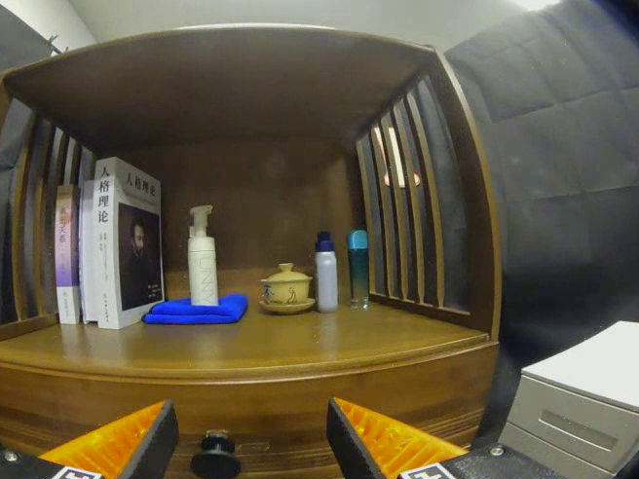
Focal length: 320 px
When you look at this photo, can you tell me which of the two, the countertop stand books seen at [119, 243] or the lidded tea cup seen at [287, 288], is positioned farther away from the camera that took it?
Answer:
The lidded tea cup.
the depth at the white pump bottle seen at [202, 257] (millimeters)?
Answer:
Approx. 462 mm.
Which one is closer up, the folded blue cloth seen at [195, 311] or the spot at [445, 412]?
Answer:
The spot at [445, 412].
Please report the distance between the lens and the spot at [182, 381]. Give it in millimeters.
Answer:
Approx. 202 mm.
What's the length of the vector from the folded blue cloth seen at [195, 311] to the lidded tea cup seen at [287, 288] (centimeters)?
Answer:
Approx. 14.0 cm.
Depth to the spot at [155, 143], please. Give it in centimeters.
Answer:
Approx. 53.6 cm.
